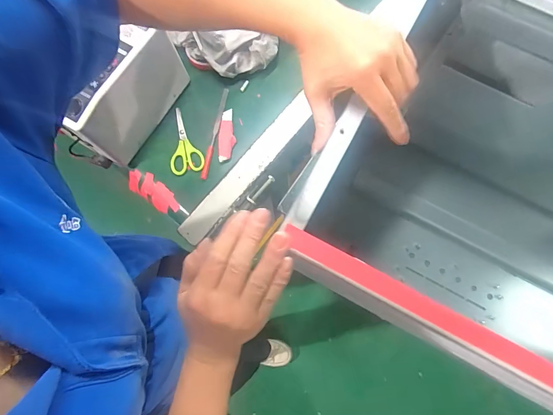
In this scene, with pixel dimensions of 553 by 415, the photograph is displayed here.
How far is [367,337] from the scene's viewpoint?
1.278m

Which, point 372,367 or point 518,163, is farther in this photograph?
point 372,367

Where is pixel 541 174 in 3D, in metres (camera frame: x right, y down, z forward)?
(0.398, -0.050, 0.498)

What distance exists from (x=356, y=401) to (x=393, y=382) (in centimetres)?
15.1

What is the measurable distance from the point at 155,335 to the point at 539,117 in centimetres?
55.1

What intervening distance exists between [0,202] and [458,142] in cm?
56.0

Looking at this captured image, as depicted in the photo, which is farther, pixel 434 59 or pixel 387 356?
pixel 387 356

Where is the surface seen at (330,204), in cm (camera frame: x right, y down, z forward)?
(9.0, -0.5, 54.9)

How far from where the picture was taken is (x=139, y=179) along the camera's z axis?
0.600 m

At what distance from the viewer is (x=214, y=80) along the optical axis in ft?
2.077

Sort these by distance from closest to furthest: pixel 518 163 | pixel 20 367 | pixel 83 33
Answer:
pixel 20 367 → pixel 83 33 → pixel 518 163

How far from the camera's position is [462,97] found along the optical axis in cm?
43.9

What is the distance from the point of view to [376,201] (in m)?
0.552

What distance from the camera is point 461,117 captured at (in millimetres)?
472

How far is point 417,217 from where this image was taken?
0.550 m

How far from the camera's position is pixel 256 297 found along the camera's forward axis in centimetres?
25.4

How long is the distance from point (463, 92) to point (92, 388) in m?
0.501

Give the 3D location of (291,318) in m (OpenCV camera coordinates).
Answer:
(0.057, 0.424, 1.271)

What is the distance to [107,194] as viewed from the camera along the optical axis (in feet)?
2.073

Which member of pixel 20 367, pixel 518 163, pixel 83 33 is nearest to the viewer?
pixel 20 367

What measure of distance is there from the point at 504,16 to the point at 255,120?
0.384 metres

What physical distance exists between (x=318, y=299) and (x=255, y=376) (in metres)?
0.377

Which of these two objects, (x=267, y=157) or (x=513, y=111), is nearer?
(x=513, y=111)
